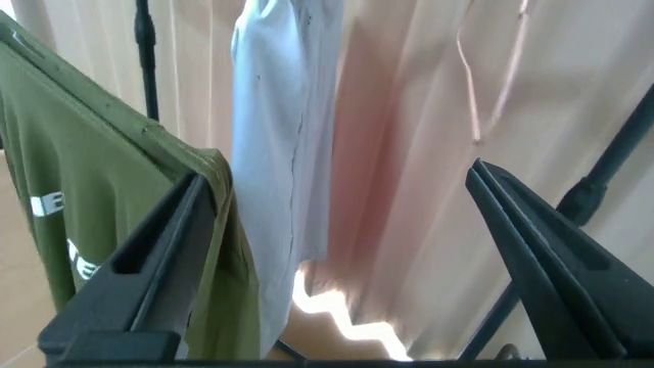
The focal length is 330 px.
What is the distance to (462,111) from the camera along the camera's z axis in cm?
68.7

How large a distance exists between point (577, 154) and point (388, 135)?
37.3 cm

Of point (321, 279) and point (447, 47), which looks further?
point (321, 279)

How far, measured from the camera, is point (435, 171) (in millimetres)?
768

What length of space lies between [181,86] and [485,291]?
40.01 inches

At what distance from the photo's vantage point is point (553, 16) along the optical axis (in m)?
0.56

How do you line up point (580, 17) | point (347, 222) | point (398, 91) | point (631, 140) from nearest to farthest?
point (631, 140), point (580, 17), point (398, 91), point (347, 222)

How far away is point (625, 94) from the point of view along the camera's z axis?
557 millimetres

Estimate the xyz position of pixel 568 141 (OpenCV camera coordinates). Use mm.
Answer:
(458, -84, 625)

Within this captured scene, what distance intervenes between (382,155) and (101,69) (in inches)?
38.62

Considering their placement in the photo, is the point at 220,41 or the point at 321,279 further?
the point at 321,279

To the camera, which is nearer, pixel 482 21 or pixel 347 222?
pixel 482 21

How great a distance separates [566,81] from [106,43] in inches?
48.30

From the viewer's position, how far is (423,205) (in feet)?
2.70

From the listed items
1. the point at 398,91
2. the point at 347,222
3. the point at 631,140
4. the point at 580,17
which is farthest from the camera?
the point at 347,222

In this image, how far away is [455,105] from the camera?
2.257ft

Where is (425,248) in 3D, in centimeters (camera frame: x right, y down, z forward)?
(25.7, 16.8, 87.4)

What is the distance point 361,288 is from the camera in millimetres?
1059

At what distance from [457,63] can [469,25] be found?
0.235 feet

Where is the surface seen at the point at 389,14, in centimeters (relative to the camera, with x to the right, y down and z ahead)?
(12.2, -34.1, 65.6)

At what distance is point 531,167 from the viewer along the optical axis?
0.67 m

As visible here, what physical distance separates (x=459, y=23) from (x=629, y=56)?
277 millimetres

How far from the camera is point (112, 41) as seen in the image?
3.264ft
